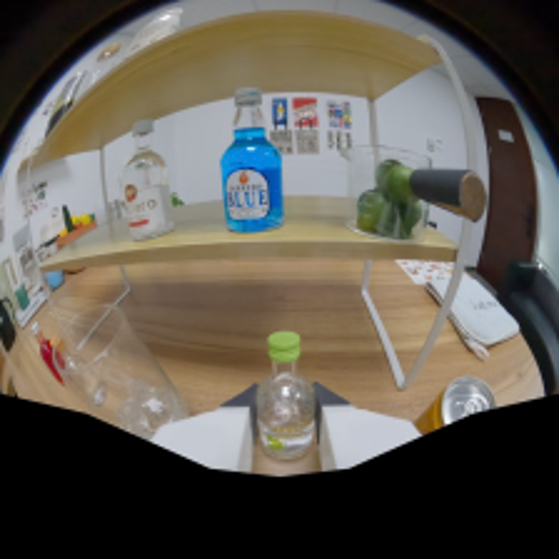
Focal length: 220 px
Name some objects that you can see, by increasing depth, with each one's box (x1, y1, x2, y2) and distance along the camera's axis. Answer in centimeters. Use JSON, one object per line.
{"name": "green lime", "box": [384, 165, 417, 205], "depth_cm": 9.8}
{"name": "green lime", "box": [374, 160, 399, 190], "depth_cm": 9.9}
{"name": "clear glass pitcher", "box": [342, 145, 432, 240], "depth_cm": 10.2}
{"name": "green lime", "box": [399, 200, 422, 237], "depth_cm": 10.4}
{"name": "green lime", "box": [374, 202, 402, 240], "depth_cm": 11.1}
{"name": "green lime", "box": [357, 190, 387, 232], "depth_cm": 11.2}
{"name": "blue liquor bottle", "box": [220, 87, 284, 232], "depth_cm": 11.7}
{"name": "clear glass liquor bottle", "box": [120, 120, 175, 240], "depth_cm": 12.3}

